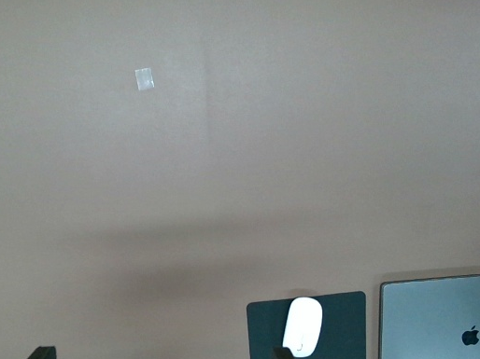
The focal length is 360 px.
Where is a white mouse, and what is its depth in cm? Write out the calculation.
Position in the image: (305, 314)
Edges: (286, 323), (319, 331)
Size in the image = √((319 − 286)² + (331 − 323)²) = 34 px
Actual size ≈ 5.9 cm
Distance from the camera = focal length × actual size / size in the image = 360 × 5.9 / 34 = 62.5 cm
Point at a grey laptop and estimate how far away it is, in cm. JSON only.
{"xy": [430, 317], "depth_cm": 62.3}
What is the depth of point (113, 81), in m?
0.547
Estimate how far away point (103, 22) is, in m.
0.529
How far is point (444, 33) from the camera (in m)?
0.533
